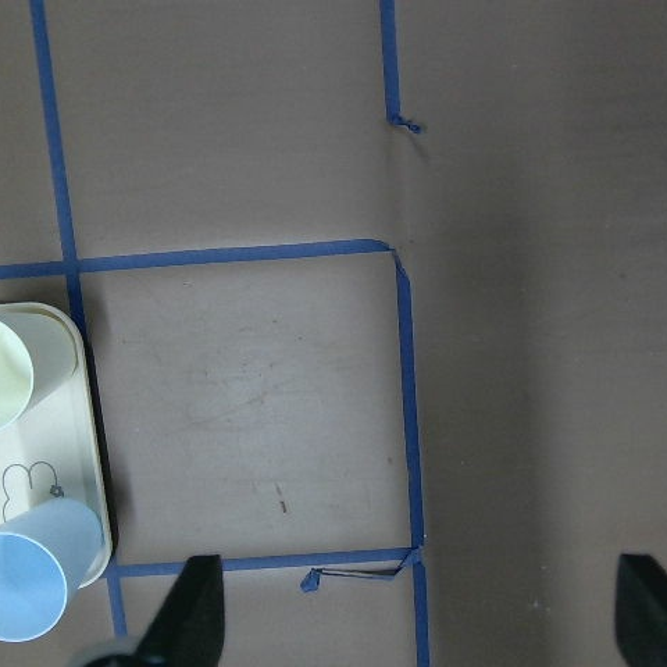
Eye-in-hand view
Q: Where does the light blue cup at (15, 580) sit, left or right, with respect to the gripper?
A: Left.
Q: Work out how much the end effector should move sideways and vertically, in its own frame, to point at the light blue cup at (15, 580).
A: Left 27.5 centimeters / down 15.3 centimeters.
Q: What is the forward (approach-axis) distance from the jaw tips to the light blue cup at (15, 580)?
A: 28.7 centimeters.
